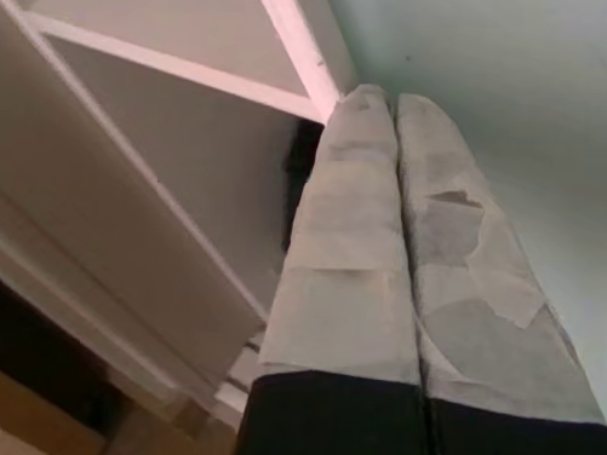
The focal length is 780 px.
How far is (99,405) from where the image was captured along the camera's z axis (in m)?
0.921

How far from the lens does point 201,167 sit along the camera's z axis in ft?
2.209

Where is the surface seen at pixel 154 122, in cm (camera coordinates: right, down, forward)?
(-12.0, -8.4, 61.7)

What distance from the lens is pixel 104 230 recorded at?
2.141 ft

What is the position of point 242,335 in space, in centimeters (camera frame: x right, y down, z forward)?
(-6.5, 11.4, 84.2)

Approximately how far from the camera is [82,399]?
897 mm

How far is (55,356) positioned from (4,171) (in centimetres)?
36.5

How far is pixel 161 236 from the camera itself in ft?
2.302

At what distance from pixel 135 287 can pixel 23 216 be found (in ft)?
0.475

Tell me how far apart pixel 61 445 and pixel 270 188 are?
36.9 centimetres

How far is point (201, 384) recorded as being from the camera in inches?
32.61

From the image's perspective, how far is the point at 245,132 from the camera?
0.695 meters

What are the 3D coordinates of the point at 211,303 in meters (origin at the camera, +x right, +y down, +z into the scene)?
(-0.093, 0.075, 0.789)

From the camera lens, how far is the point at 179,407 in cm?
88.0

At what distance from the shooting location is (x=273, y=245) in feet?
2.610
